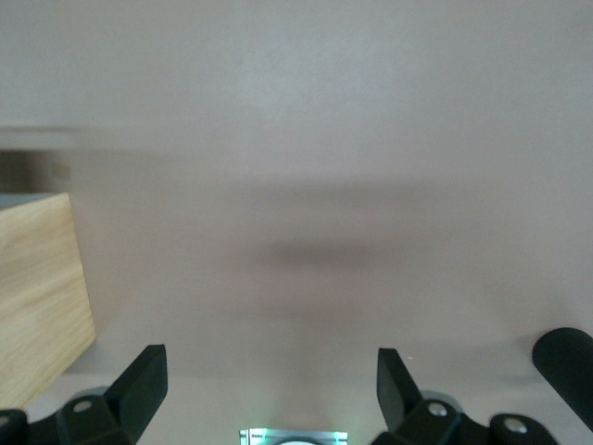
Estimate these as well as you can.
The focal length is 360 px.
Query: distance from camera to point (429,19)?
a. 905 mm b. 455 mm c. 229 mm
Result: b. 455 mm
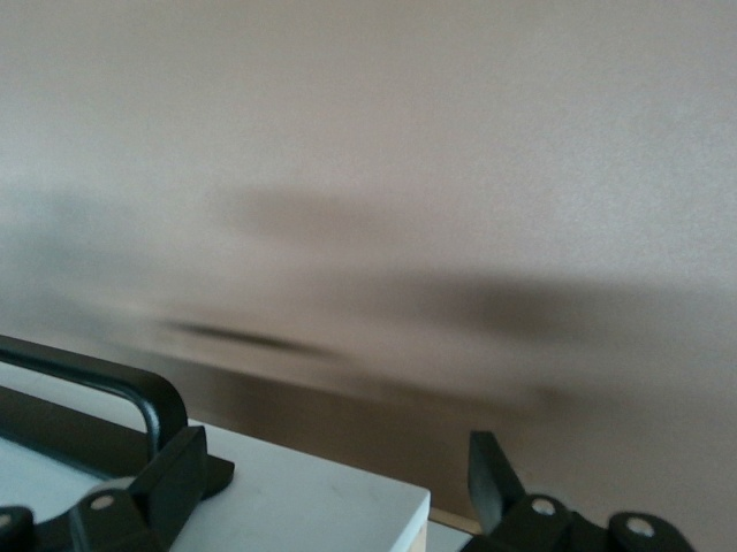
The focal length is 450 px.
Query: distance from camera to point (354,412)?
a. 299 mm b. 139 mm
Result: a. 299 mm
